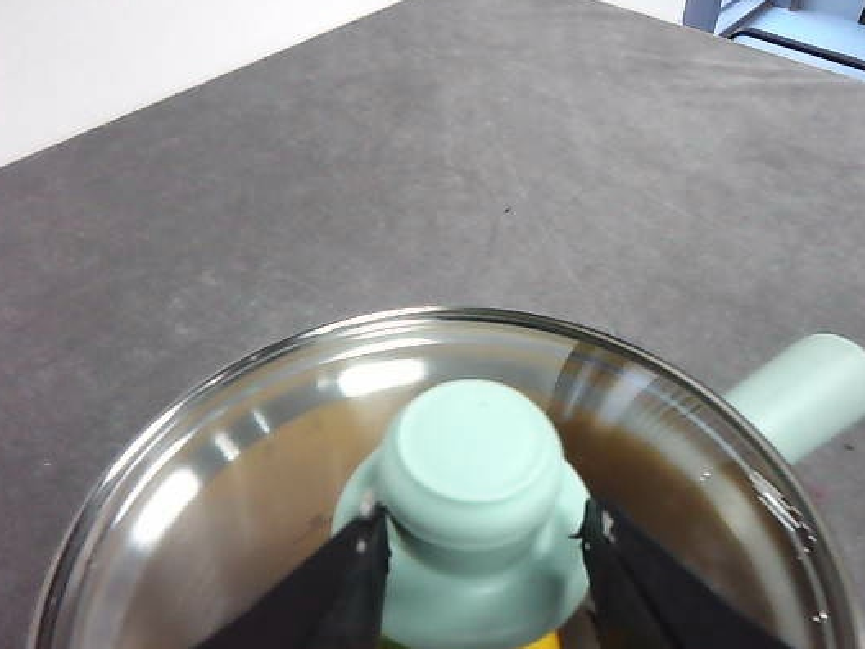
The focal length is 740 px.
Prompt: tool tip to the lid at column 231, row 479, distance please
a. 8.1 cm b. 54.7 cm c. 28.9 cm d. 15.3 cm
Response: a.

